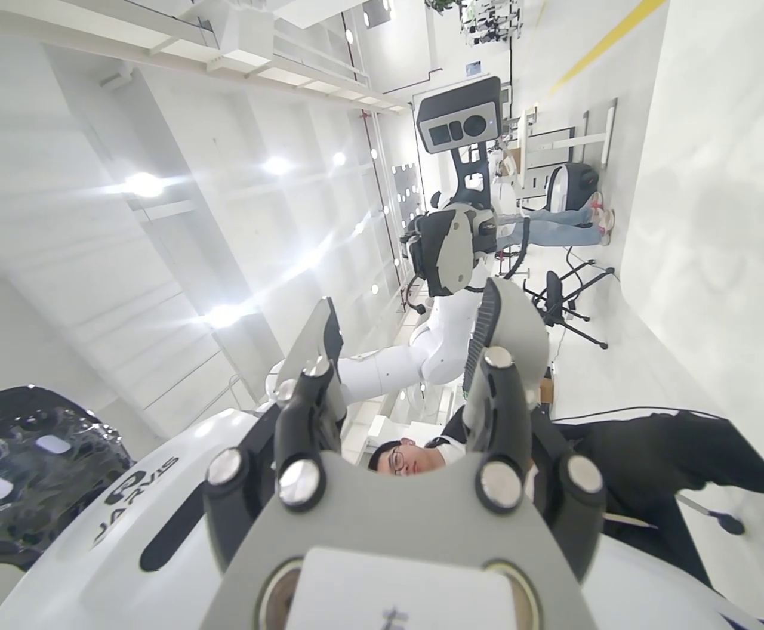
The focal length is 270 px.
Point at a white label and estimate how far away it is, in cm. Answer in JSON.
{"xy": [343, 589], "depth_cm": 4.6}
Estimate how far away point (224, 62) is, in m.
3.728
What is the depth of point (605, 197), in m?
2.215
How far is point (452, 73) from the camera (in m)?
5.376
